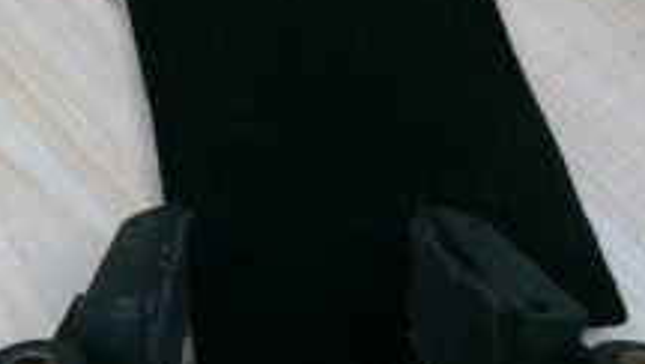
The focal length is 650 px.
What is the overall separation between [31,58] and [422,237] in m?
0.090

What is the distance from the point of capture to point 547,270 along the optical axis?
0.369 ft

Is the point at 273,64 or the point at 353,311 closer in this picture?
the point at 353,311

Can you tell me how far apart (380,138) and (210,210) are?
0.118 ft

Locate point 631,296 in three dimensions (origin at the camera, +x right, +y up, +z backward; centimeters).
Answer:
(5.6, -2.1, -12.5)

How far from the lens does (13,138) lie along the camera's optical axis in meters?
0.124

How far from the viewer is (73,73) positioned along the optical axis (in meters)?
0.130

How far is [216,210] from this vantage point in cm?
11.9

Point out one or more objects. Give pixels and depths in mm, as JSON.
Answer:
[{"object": "ribbed cuff", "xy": [356, 231], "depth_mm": 107}]

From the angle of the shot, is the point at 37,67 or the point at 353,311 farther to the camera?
the point at 37,67

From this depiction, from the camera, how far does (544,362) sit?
70 mm

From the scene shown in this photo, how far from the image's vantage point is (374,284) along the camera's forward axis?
102 millimetres

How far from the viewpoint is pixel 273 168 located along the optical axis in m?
0.125

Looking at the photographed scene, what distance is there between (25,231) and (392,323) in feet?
0.232

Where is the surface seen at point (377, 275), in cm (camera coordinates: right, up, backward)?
(0.8, -1.5, -10.1)

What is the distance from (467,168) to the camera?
116 millimetres

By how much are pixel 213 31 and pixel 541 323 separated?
0.092 meters

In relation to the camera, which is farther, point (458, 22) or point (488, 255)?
point (458, 22)
